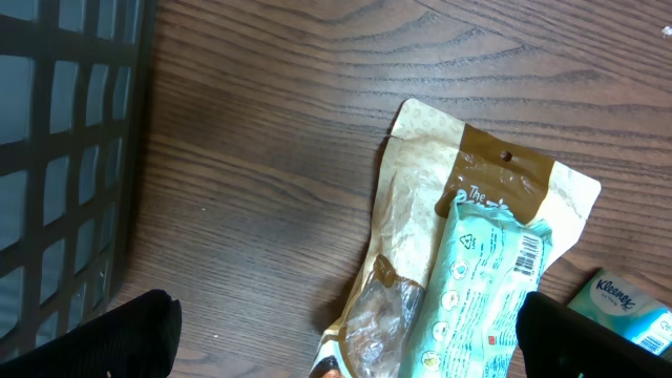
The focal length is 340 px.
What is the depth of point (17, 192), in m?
0.110
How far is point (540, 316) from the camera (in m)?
0.084
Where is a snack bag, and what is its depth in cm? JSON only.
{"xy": [446, 159], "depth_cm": 21.4}
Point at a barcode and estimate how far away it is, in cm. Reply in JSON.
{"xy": [530, 245], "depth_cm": 21.4}
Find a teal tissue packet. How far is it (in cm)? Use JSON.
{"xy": [494, 250], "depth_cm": 20.5}
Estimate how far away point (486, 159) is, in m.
0.220
